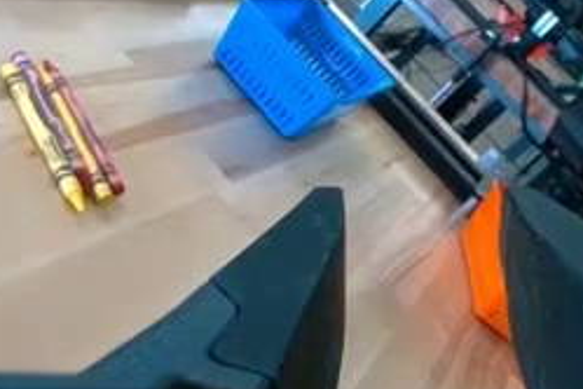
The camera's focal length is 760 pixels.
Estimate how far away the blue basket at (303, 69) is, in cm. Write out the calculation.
Physical size ≈ 10.7 cm
Edges: (240, 7), (343, 110)
Size in the image = √((343 − 240)² + (110 − 7)²) = 146 px
Depth = focal length × physical size / size in the image = 760 × 10.7 / 146 = 55.7 cm
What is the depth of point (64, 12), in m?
0.47
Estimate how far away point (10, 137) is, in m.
0.35
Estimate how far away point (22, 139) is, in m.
0.36
